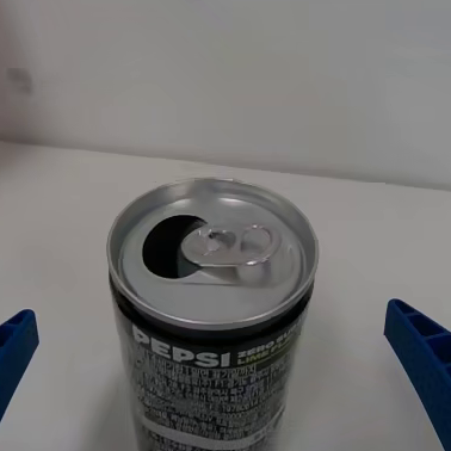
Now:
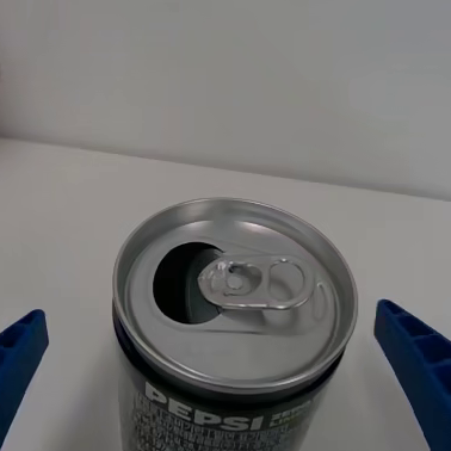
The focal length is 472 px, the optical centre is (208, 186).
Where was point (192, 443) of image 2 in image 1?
[176, 382]
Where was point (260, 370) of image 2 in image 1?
[226, 313]
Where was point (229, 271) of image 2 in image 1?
[209, 237]
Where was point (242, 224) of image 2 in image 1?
[224, 200]
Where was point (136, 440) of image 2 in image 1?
[135, 387]
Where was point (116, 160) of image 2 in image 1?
[138, 162]
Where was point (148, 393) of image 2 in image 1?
[135, 336]
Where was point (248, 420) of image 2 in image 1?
[217, 356]
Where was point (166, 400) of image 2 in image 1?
[149, 340]
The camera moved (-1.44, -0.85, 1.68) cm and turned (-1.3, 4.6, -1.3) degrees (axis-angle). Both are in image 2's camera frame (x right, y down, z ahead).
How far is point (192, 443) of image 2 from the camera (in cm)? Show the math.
Match in image 1: (176, 382)
Lens distortion: small
With the camera's turn undone = (176, 382) rotated by (1.3, -4.6, 1.3) degrees = (134, 370)
Disparity in y = 370 - 443 = -73 px
Pixels from centre = 370 - 186 = 184 px
Depth = (focal length * move down - pixels from centre * move ahead) / disparity = (472 * (-0.85) - 184 * 1.68) / (-73) = (-401.2 - 309.12) / (-73) = -710.32 / (-73) = 9.7 cm
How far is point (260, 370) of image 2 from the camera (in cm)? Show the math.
Match in image 1: (226, 313)
Lens distortion: small
With the camera's turn undone = (226, 313) rotated by (1.3, -4.6, 1.3) degrees = (185, 302)
Disparity in x = 185 - 260 = -75 px
Pixels from centre = 185 - 208 = -23 px
Depth = (focal length * move right - pixels from centre * move ahead) / disparity = (472 * (-1.44) - (-23) * 1.68) / (-75) = (-679.68 - (-38.64)) / (-75) = -641.04 / (-75) = 8.5 cm
